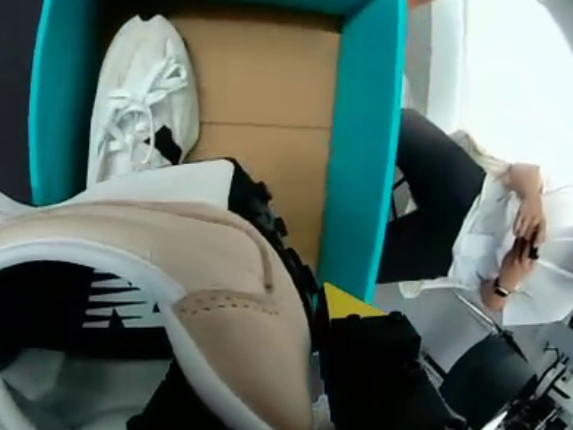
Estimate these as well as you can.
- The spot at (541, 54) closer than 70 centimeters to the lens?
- No
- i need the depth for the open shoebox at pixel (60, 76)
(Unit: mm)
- Roughly 195 millimeters
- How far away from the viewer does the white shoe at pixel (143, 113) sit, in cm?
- Roughly 23 centimeters
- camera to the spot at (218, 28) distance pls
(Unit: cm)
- Roughly 29 centimeters
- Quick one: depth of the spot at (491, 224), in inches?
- Roughly 32 inches
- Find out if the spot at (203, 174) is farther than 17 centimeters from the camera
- No
